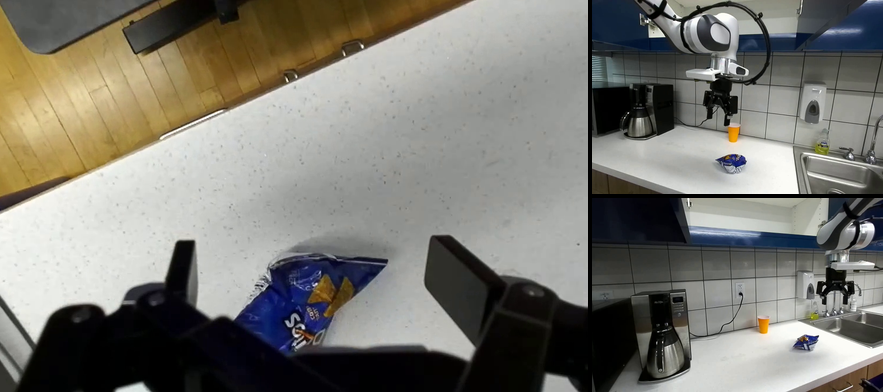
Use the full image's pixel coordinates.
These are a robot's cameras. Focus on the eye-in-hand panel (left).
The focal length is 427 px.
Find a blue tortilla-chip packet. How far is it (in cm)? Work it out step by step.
Position in the image: (306, 301)
Edge pixels: (277, 260), (335, 312)
Span in the image = √((335 − 277)² + (312 − 260)²) = 78 px
Real span ≈ 7.4 cm
Distance = focal length × real span ÷ span in the image = 427 × 7.4 ÷ 78 = 40.5 cm
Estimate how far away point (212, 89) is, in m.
1.262
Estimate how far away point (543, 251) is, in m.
0.477
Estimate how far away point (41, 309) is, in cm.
47.7
